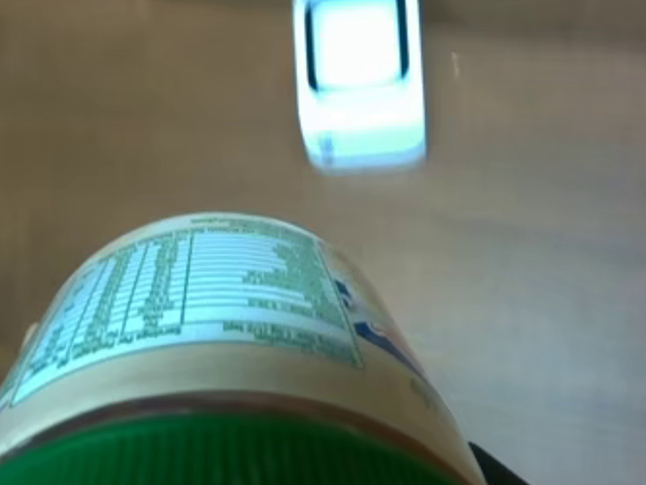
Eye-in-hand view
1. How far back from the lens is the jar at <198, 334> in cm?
about 7.2 centimeters
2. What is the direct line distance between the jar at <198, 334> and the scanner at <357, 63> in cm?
about 40.5 centimeters
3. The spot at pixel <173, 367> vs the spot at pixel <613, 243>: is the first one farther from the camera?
nope
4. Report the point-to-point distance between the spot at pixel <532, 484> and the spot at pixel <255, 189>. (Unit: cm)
about 28.8 centimeters
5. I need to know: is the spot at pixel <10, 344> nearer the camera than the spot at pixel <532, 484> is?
nope
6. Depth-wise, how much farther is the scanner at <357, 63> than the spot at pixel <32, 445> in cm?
about 39.1 centimeters
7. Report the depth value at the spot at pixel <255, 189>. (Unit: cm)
about 51.5 centimeters
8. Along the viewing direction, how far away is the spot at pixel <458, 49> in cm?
about 51.9 centimeters
